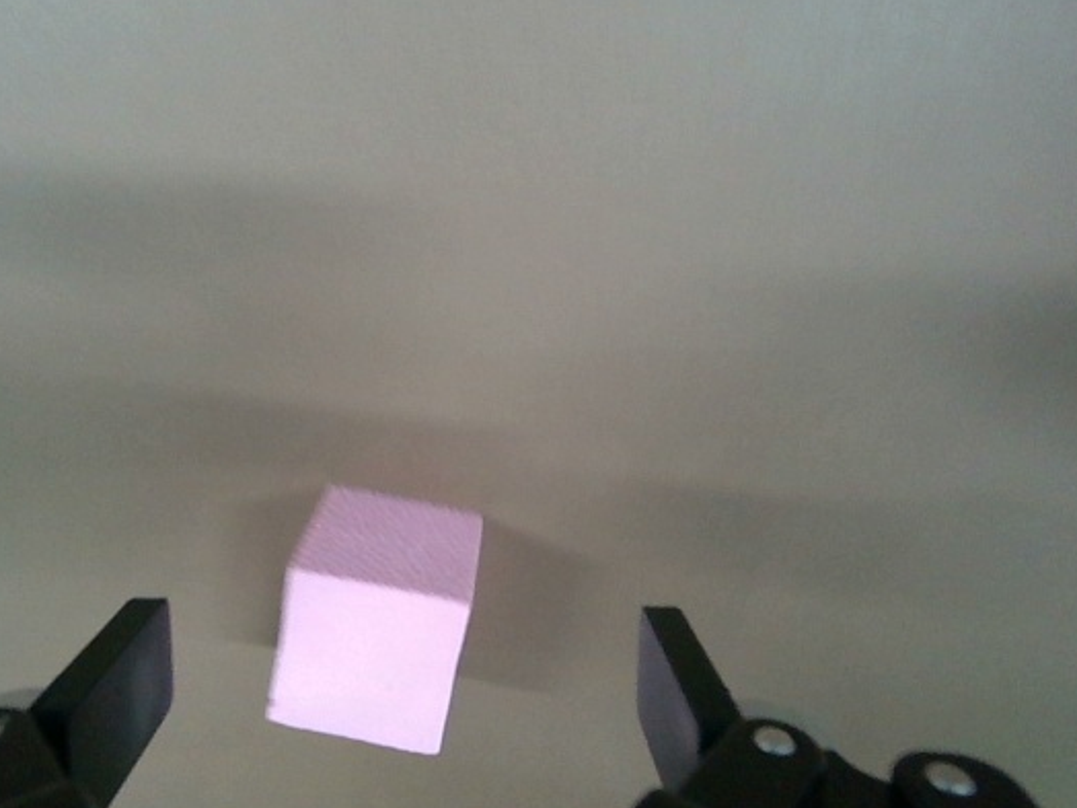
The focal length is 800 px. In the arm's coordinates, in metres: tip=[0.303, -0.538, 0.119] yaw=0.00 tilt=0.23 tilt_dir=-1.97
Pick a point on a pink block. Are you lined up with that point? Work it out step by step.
Pink block: pixel (383, 564)
Where the gripper would land: (460, 412)
Error right in the picture ≈ -0.021 m
Error up in the picture ≈ -0.034 m
Picture right, in the arm's axes = (cos(yaw), sin(yaw)) = (cos(0.00), sin(0.00)) = (1.000, 0.000)
Picture up, in the arm's axes = (-sin(yaw), cos(yaw)) = (0.000, 1.000)
Move = error right · picture right + error up · picture up = -0.021 · (1.000, 0.000) + (-0.034) · (0.000, 1.000) = (-0.021, -0.034) m
Target = tip + move = (0.303, -0.538) + (-0.021, -0.034) = (0.282, -0.572) m
Length of the move = √((-0.021)² + (-0.034)²) = 0.040 m
Lined up (within 0.02 m)? 0.040 ≥ 0.02, so no
